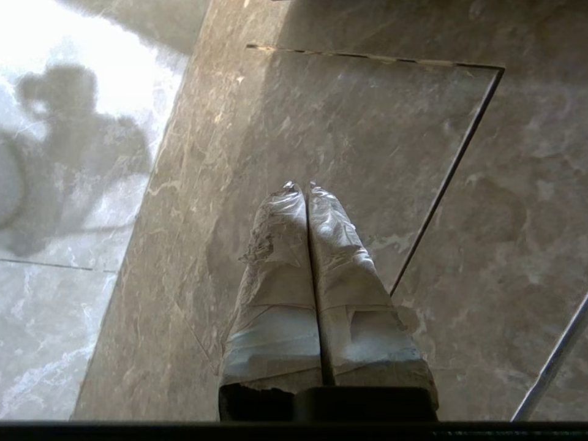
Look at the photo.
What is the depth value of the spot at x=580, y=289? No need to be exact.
Somewhere near 17cm.

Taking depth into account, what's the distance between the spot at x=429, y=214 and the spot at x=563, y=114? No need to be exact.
Approximately 8cm.

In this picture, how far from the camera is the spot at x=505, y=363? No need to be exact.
Maybe 19cm.

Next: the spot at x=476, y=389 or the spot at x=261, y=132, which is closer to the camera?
The spot at x=476, y=389 is nearer.

